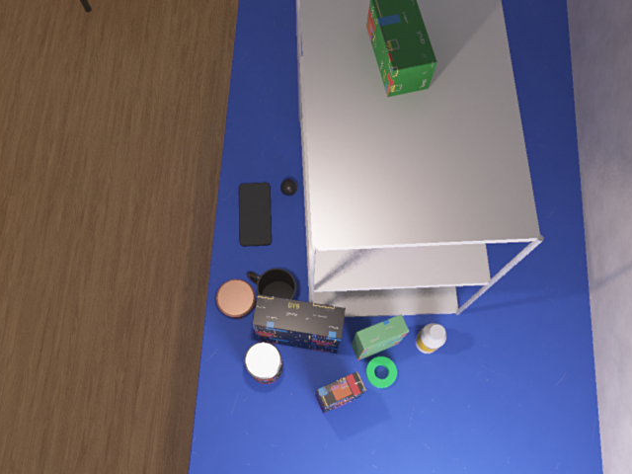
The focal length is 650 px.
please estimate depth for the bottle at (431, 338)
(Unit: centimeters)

131 cm

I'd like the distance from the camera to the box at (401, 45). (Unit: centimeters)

94 cm

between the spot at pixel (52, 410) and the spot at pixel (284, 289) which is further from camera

The spot at pixel (52, 410)

